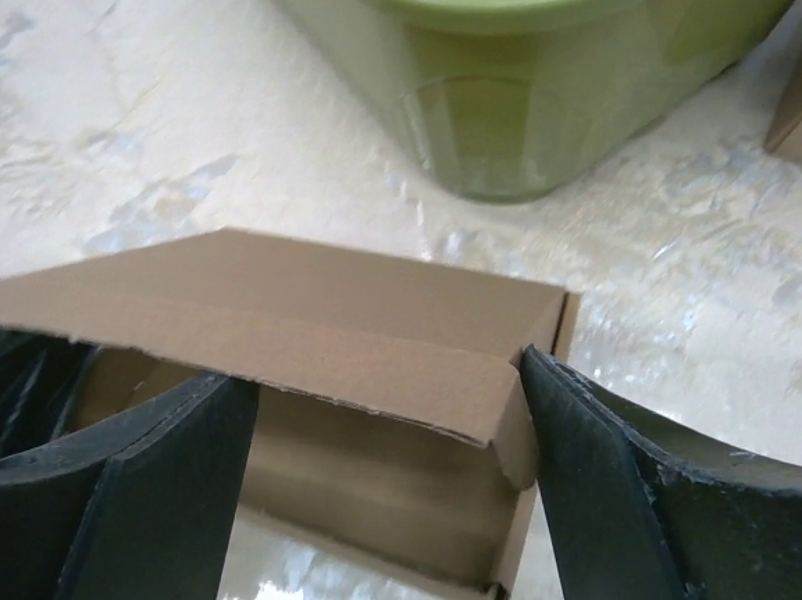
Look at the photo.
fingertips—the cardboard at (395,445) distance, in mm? Close to 111 mm.
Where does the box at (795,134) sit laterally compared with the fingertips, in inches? Best guess: 8.2 in to the right.
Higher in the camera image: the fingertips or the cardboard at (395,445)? In the camera image, the fingertips appear higher than the cardboard at (395,445).
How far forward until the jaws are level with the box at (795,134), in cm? It's 16.0 cm.
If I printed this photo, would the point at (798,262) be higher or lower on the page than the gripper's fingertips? The point at (798,262) is higher in the photo.
